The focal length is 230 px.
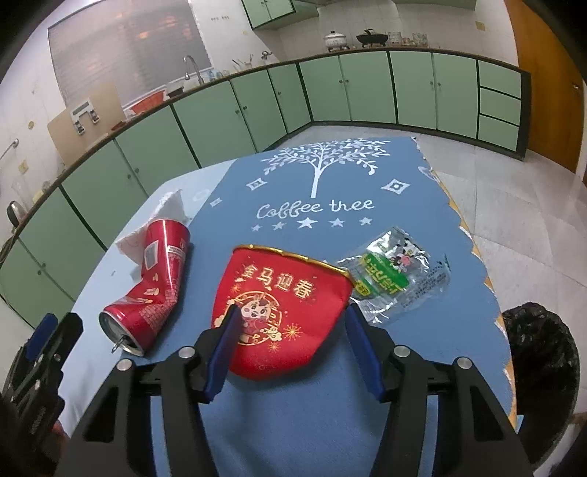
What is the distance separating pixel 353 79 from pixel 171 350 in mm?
2207

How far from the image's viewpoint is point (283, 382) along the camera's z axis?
0.404ft

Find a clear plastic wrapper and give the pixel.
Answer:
(396, 273)

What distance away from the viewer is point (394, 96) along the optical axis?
143.1 centimetres

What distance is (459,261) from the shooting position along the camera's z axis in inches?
5.80

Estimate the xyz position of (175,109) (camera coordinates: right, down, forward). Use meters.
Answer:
(-0.774, -0.926, 1.118)

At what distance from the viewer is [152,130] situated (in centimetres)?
105.9

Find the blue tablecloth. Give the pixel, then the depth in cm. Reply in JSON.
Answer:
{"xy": [319, 195], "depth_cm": 25.2}

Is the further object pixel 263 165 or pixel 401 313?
pixel 263 165

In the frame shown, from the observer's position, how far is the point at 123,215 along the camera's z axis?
111.4 centimetres

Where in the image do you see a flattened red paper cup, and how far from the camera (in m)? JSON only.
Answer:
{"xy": [279, 308], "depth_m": 0.121}

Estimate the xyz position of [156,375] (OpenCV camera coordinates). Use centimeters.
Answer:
(-4.9, 4.4, 6.0)

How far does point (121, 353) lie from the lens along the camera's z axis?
0.161 meters

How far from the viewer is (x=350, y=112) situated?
1.820 meters

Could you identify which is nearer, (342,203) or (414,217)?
(414,217)

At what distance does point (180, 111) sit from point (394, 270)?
62.80 inches

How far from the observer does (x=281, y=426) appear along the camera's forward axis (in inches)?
4.05

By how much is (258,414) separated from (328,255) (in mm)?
133

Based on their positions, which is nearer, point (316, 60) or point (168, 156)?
point (168, 156)

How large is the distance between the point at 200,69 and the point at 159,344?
2.346 metres

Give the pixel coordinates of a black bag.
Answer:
[543, 371]
